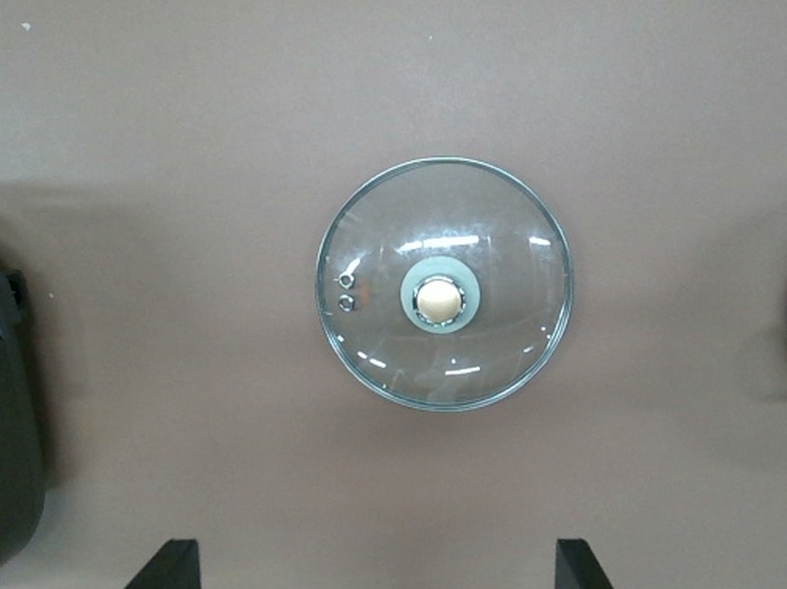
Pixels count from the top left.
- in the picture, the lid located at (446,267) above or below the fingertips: above
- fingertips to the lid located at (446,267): 15.6 in
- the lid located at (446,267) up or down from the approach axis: up
